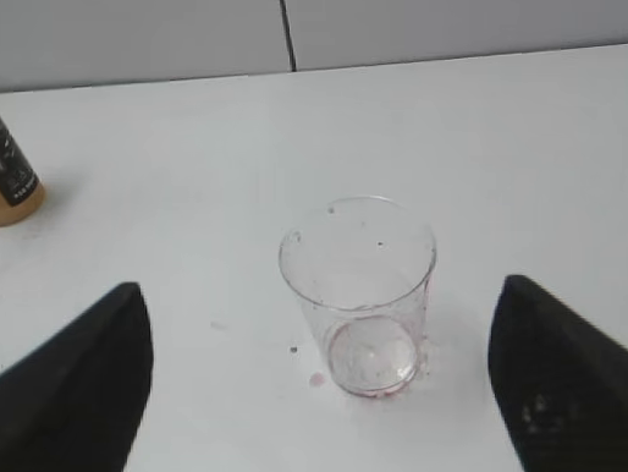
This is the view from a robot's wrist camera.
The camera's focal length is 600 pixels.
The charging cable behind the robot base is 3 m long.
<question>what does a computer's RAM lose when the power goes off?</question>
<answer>Ordinary RAM loses the data stored in it when power is cut.</answer>
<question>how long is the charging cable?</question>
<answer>The charging cable is 3 m long.</answer>
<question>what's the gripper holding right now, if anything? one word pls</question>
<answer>Nothing</answer>
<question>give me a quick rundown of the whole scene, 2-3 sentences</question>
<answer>A clear, empty cup stands upright on a white surface, with the two dark, blurry gripper fingers on either side of the view. Part of a dark cylindrical object with a tan end shows at the left edge. A grey strip with a dark vertical line runs along the top.</answer>
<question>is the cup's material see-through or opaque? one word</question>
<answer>See-through</answer>
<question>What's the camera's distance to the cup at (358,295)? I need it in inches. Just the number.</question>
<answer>14.3</answer>
